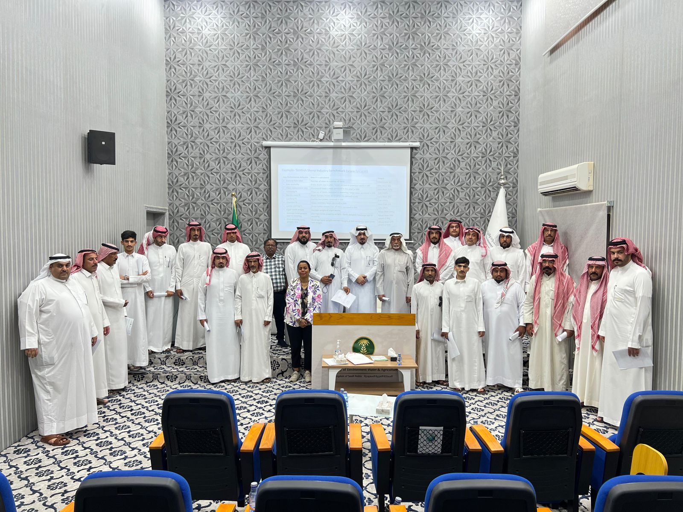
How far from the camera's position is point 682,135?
4.21 meters

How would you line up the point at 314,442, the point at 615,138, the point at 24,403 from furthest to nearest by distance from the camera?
the point at 615,138 → the point at 24,403 → the point at 314,442

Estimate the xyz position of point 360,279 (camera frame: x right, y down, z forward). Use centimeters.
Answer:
(24, 30, 648)

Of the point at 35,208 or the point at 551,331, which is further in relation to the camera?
the point at 551,331

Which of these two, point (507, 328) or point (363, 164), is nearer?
point (507, 328)

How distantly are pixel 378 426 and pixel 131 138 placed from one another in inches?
215

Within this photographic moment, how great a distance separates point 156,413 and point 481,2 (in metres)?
7.54

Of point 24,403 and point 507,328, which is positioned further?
point 507,328

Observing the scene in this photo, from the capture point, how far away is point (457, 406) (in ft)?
8.60

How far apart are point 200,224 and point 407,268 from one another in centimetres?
310

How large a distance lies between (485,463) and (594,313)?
271 cm

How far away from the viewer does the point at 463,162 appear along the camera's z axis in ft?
26.5

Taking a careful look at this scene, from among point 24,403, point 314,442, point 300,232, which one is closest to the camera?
point 314,442

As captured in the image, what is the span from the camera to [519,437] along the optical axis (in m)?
2.62

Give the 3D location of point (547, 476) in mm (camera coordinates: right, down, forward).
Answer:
(1109, 1187, 2686)

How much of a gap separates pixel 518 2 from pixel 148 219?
6.75 meters

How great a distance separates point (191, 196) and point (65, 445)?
4.68m

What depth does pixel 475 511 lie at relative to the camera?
5.03ft

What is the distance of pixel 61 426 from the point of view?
4266 millimetres

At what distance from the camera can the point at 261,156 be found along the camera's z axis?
8070mm

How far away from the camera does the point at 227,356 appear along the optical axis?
19.1 feet

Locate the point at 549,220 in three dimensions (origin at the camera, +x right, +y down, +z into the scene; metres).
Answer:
(2.82, -0.48, 6.76)

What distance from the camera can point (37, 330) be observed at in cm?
419
